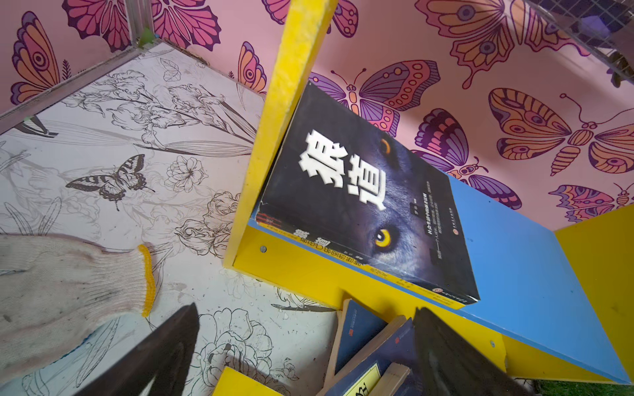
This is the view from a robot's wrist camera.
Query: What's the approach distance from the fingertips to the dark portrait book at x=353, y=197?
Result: About 11.2 cm
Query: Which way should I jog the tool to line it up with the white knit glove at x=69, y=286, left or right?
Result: Left
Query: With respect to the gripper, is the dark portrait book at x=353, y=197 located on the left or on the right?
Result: Right
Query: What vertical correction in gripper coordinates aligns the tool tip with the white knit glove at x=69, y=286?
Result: 9.2 cm down
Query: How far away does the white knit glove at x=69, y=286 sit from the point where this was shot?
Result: About 22.4 cm
